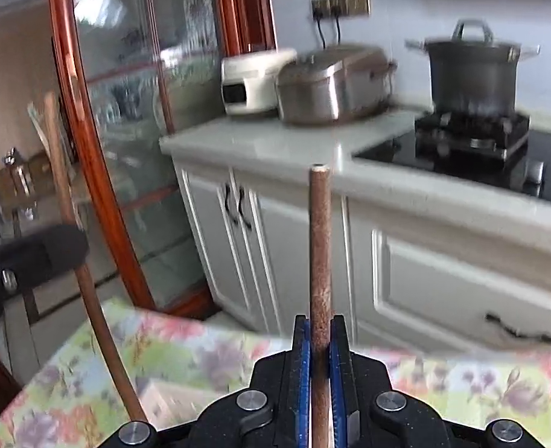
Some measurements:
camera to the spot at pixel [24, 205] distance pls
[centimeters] Estimated at 398.0 cm.
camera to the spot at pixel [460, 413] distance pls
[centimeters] Estimated at 29.7 cm.
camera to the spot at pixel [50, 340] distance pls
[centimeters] Estimated at 161.7 cm.
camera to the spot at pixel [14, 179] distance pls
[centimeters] Estimated at 447.1 cm.
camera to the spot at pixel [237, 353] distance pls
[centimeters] Estimated at 43.3 cm.
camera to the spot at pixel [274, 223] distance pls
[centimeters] Estimated at 93.5 cm.
